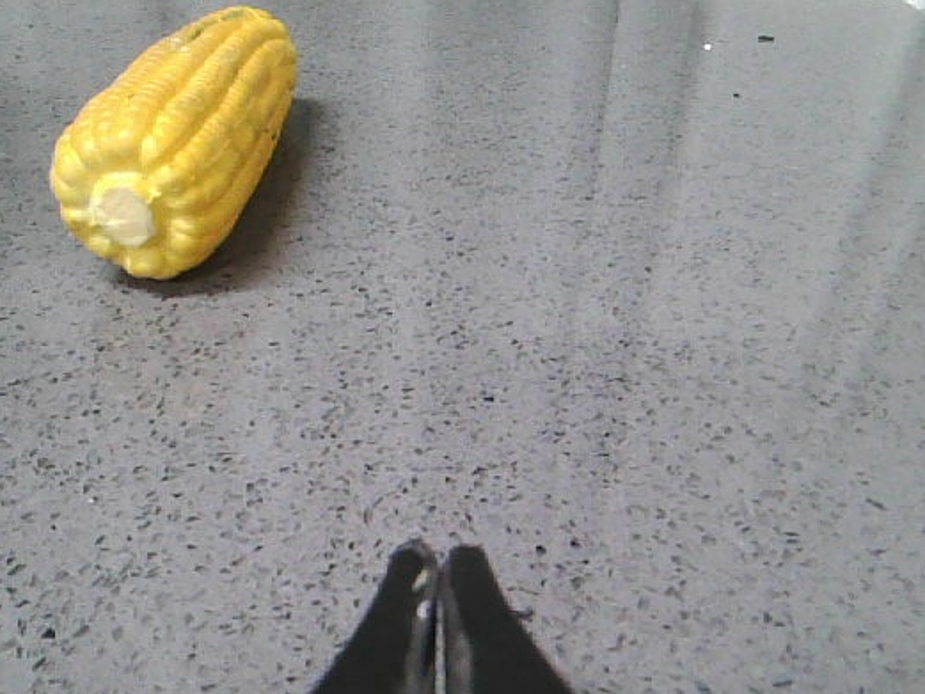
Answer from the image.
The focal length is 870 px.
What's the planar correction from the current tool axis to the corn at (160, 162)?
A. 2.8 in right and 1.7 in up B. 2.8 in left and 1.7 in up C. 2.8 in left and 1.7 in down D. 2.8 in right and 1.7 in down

B.

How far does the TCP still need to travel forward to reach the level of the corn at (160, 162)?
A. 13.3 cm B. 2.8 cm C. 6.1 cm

A.

